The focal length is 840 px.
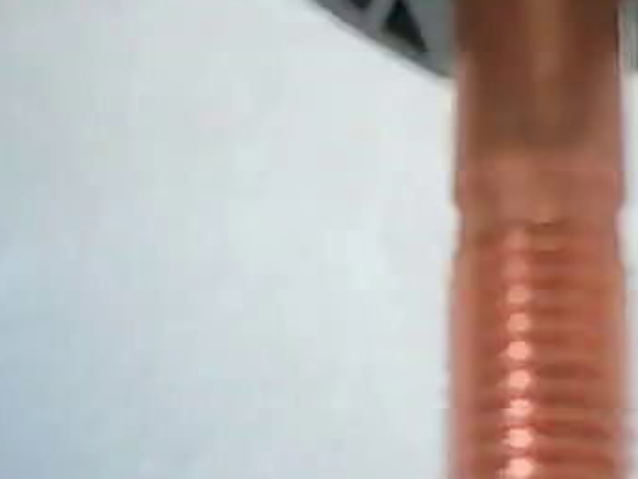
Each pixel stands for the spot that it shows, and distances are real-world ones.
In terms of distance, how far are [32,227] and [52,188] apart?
1.0 cm

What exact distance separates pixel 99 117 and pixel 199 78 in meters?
0.022

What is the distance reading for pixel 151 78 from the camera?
0.164 metres

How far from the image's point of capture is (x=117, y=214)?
0.572ft

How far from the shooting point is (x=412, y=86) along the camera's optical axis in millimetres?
161

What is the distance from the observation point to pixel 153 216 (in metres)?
0.174

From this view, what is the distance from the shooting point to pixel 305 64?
16.1cm

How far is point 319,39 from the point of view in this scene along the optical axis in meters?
0.159

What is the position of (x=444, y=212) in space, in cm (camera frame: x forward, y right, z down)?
(17.0, 2.5, -0.5)

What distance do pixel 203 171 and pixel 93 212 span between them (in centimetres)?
2.5

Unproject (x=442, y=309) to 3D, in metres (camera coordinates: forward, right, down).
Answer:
(0.178, 0.026, 0.015)

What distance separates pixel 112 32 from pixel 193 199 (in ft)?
0.119

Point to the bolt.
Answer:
(536, 398)

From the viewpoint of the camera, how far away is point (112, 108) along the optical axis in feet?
0.545

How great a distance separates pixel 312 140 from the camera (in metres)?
0.166
